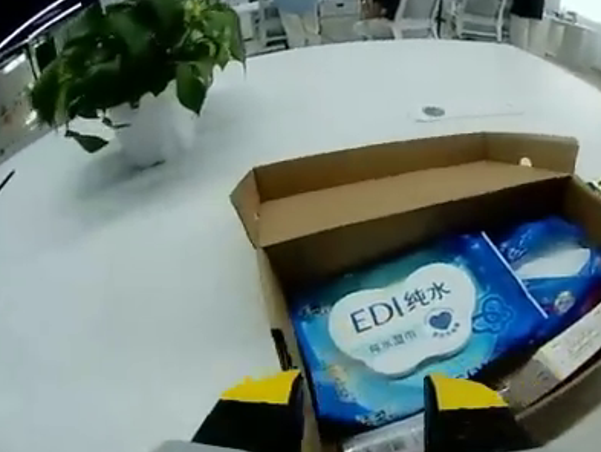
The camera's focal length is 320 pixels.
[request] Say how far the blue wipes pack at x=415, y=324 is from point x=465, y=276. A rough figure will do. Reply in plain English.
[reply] 6 cm
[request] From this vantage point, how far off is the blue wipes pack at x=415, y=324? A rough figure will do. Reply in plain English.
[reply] The camera is 20 cm from the blue wipes pack at x=415, y=324.
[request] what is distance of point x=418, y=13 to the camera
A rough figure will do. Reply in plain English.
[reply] Roughly 196 cm from the viewpoint.
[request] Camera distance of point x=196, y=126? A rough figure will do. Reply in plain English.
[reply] 59 cm, roughly.
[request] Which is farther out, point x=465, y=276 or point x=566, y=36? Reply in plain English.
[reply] The more distant is point x=566, y=36.
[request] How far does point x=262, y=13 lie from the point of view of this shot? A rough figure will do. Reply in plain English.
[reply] I'd say 242 cm.
